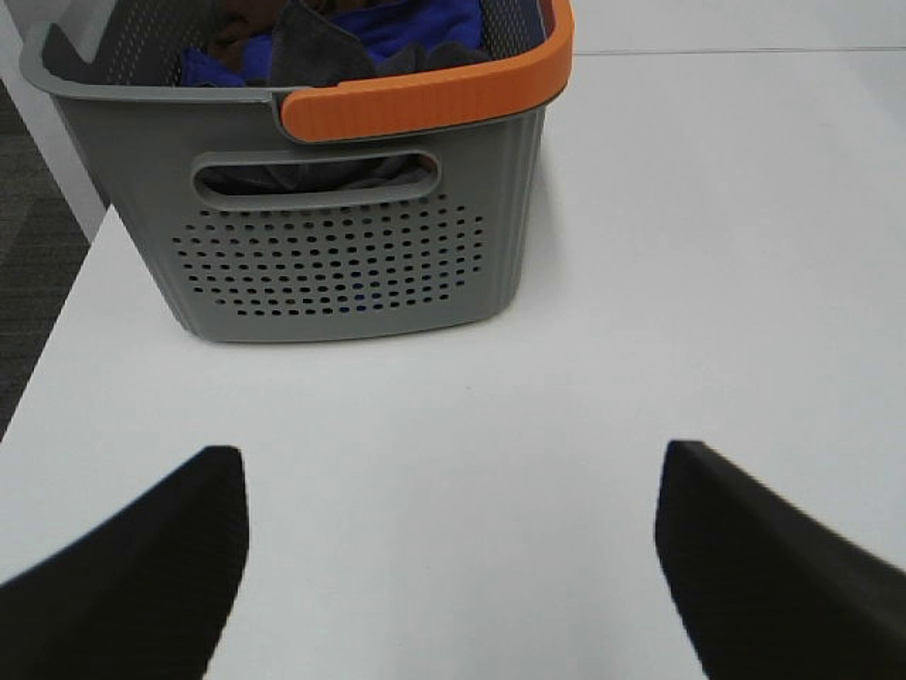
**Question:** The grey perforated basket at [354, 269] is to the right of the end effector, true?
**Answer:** No.

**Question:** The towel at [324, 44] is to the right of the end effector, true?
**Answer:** No.

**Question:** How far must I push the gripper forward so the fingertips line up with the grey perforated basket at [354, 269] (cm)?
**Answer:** 28.0 centimeters.

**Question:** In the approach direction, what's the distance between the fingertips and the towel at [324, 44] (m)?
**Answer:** 0.373 meters.

